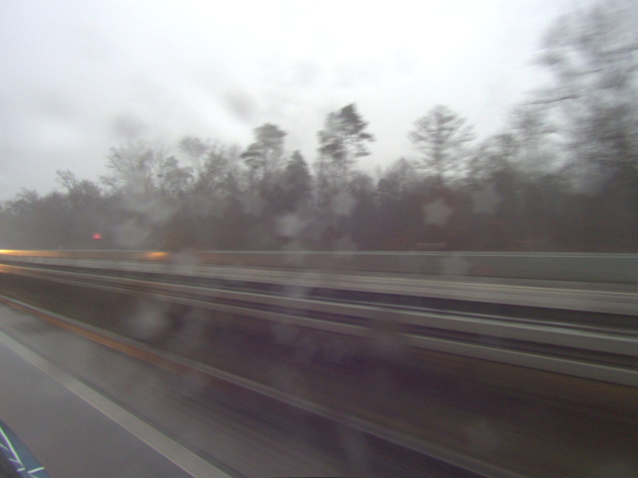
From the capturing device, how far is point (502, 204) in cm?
5225

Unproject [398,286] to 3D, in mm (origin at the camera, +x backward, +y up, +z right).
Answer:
(-3934, -453, 786)

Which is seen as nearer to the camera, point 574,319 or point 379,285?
point 574,319

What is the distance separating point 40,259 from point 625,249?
15074mm

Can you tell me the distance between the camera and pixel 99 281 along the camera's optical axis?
27.4ft

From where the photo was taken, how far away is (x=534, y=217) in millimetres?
47073

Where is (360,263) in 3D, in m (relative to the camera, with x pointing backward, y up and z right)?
(-4.15, -0.25, 0.43)

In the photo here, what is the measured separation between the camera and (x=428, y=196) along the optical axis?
102 feet

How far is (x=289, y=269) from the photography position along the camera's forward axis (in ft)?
15.9

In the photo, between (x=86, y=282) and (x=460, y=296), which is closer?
(x=460, y=296)

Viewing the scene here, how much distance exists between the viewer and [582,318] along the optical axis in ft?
11.0

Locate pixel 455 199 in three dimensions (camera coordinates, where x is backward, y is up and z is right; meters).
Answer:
(-30.54, 2.97, 10.48)

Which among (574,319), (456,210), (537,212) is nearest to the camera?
(574,319)

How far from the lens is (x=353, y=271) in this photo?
422cm

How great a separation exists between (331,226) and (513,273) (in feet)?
6.62

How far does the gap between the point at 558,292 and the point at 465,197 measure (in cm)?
2863

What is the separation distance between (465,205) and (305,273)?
1108 inches

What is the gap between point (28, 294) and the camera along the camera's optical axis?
10.8 meters

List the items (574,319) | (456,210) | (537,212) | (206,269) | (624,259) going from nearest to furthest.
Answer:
(624,259)
(574,319)
(206,269)
(456,210)
(537,212)

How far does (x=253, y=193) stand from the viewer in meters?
48.3

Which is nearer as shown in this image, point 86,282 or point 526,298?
point 526,298

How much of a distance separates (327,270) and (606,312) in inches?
101

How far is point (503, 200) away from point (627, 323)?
54281 millimetres
